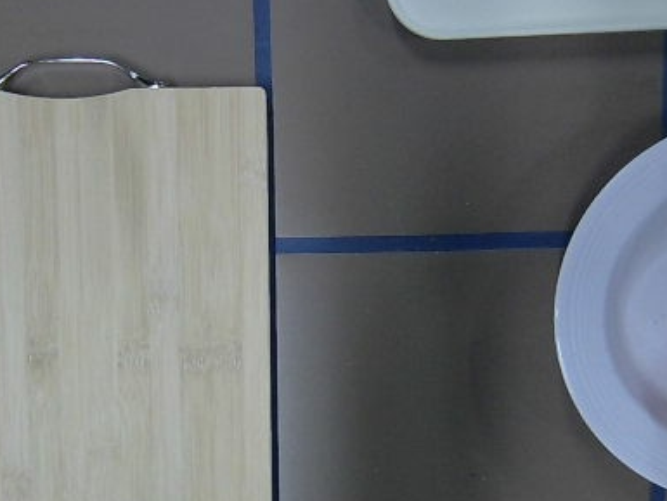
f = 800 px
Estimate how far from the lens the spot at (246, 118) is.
About 48 centimeters from the camera.

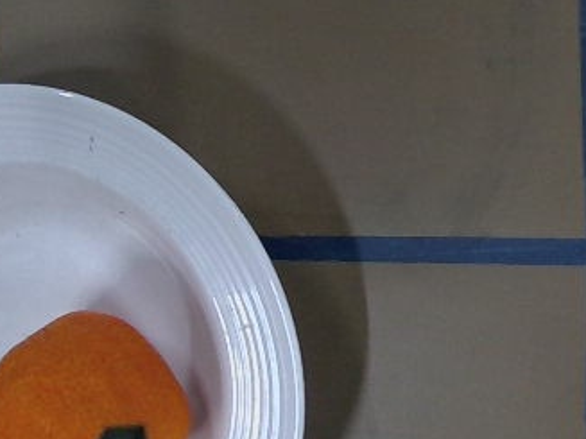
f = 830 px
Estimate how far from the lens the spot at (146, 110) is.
About 33 centimeters from the camera.

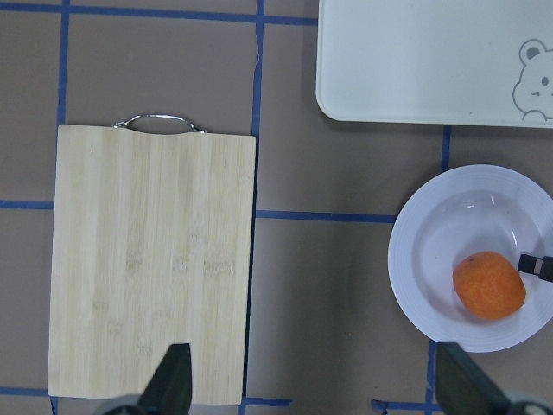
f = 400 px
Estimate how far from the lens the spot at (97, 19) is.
About 49 centimeters from the camera.

